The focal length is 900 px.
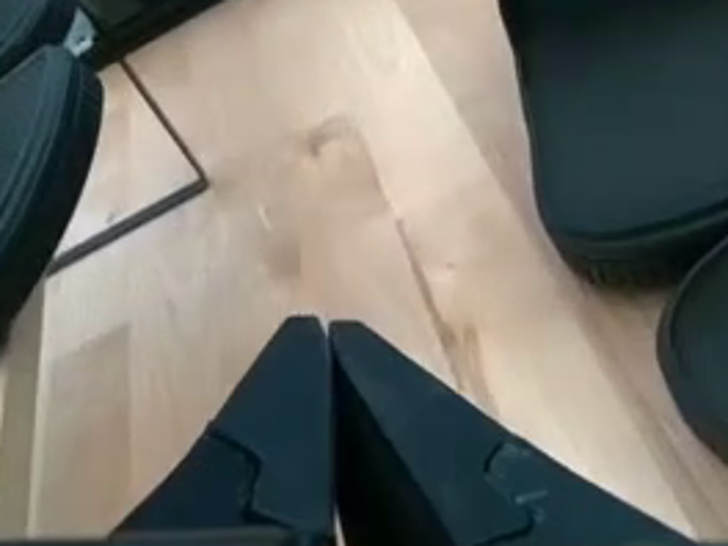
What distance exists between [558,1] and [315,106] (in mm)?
148

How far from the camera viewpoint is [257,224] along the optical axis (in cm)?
44.5

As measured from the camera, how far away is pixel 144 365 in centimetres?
41.1

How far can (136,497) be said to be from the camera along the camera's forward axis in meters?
0.36

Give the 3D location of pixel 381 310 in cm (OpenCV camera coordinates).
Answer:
(0.6, 1.5, 37.4)

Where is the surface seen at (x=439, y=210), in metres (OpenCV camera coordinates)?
(0.032, -0.028, 0.399)

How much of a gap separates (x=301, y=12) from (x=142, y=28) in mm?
140

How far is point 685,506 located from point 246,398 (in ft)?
0.74

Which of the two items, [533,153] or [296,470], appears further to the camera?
[533,153]

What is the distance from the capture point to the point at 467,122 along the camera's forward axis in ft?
1.41

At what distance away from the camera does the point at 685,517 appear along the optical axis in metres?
0.27

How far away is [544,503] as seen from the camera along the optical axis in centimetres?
6.7

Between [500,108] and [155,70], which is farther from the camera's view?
[155,70]

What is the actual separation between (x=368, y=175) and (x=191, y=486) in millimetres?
374

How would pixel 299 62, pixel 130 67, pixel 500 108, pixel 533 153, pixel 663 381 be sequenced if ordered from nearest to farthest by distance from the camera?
pixel 663 381 < pixel 533 153 < pixel 500 108 < pixel 299 62 < pixel 130 67

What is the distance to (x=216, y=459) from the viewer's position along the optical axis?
2.79 inches

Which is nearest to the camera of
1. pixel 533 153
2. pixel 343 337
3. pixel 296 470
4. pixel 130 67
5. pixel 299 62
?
pixel 296 470

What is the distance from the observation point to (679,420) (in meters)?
0.29

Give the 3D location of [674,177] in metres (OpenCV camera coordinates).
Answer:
(0.104, -0.033, 0.318)

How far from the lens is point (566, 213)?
0.33 m

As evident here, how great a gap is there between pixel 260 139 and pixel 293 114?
0.076ft

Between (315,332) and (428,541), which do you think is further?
(315,332)

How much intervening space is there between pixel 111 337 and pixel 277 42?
230 mm
